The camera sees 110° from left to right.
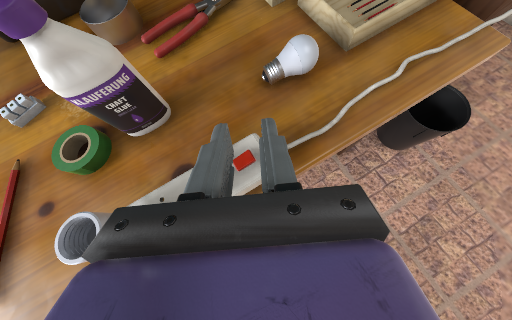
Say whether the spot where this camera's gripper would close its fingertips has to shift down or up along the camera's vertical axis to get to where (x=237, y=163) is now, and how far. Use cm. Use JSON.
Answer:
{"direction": "down", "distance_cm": 2.4}

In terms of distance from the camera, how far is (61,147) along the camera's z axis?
230 millimetres

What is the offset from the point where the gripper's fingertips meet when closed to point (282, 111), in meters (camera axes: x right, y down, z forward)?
(0.042, -0.043, 0.087)

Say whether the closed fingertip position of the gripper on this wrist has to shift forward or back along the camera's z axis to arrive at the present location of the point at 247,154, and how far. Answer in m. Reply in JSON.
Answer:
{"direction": "forward", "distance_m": 0.033}

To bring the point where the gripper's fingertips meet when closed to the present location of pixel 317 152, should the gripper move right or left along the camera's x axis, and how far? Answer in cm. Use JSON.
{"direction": "right", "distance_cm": 8.1}

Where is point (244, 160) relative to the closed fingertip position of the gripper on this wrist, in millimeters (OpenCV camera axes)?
(-4, 21, 32)

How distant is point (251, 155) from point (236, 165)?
0.02 m

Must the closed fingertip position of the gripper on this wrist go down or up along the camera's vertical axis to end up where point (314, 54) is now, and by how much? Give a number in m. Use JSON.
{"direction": "up", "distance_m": 0.107}

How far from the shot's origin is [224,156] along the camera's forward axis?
0.364 ft

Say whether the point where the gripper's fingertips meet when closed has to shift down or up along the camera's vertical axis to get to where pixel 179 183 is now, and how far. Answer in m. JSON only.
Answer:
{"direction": "down", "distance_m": 0.044}

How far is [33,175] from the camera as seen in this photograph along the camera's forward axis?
24.4 centimetres

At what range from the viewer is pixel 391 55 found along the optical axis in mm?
250

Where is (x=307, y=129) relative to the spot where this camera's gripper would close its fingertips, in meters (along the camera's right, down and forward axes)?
(0.072, -0.018, 0.076)

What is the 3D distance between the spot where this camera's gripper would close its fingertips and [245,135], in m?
0.08

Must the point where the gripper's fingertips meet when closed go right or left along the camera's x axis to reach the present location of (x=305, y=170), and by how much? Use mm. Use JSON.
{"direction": "right", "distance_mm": 69}

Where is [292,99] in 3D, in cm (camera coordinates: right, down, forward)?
(4.9, -8.1, 24.3)

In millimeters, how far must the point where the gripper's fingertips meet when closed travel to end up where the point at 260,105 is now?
108

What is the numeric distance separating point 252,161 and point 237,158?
0.02m

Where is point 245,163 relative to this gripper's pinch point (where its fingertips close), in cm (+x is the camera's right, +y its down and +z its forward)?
(-0.3, 2.4, 3.2)
